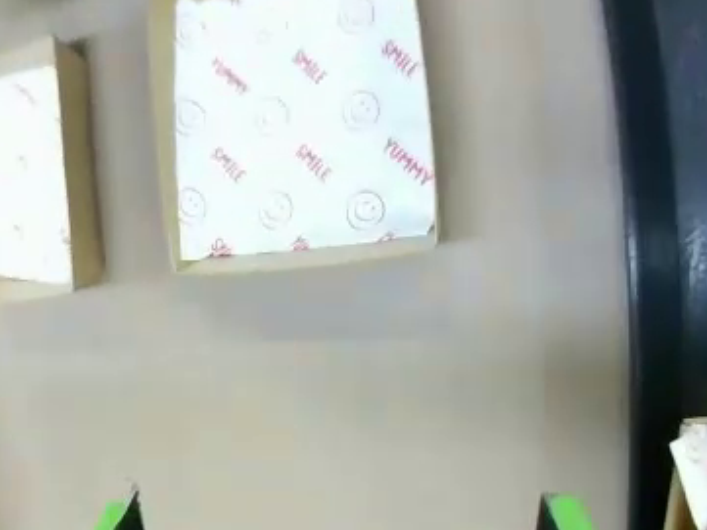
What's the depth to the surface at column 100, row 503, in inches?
About 15.8 in from the camera.
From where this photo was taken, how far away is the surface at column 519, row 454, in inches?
Roughly 11.4 in.
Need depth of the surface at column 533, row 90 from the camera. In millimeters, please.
About 275 mm from the camera.
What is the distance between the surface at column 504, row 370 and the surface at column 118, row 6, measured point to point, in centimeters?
About 28.1 cm apart.
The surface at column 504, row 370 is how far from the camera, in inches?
Depth: 11.4 in.
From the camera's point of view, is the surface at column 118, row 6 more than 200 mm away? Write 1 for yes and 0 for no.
1
